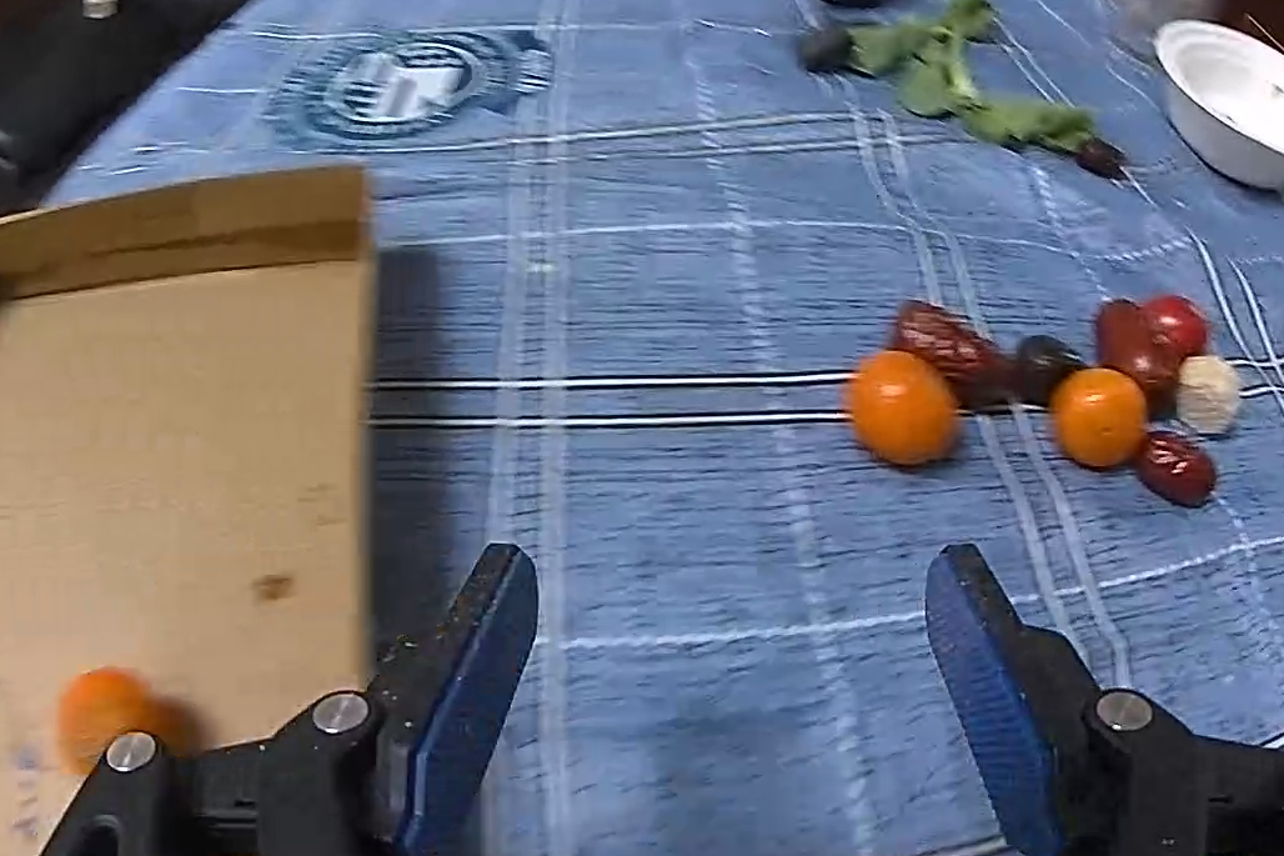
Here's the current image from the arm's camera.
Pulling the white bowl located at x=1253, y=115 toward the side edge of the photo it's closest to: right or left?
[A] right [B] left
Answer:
A
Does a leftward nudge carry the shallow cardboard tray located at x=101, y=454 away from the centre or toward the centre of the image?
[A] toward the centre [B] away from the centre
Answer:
B
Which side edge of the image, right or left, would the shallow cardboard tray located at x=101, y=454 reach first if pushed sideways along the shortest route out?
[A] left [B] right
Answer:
A
